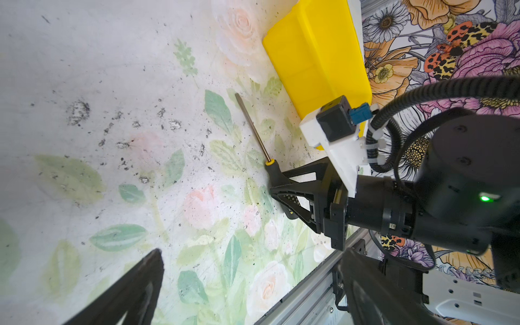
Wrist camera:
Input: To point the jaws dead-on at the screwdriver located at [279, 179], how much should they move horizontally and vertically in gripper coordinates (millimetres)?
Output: Move the gripper 38 millimetres right and 59 millimetres down.
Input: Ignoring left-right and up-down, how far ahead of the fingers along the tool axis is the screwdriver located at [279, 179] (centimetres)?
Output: Around 16.3 centimetres forward.
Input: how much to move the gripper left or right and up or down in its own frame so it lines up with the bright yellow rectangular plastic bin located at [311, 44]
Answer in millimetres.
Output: Move 77 millimetres right and 104 millimetres up.
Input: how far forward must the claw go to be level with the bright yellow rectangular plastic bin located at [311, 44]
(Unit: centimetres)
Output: Approx. 21.0 centimetres.
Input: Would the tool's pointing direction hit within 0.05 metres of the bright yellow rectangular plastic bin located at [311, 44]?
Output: no
